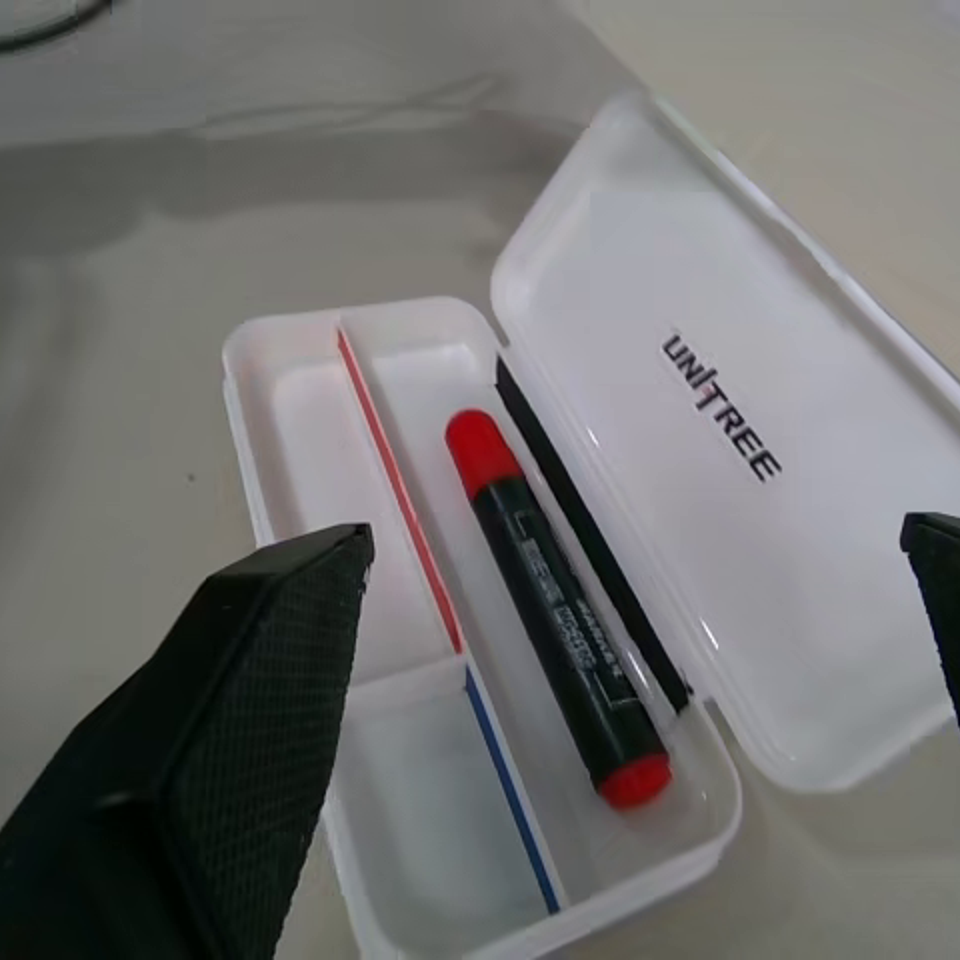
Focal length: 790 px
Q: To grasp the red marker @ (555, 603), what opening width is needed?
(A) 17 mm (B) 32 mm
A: A
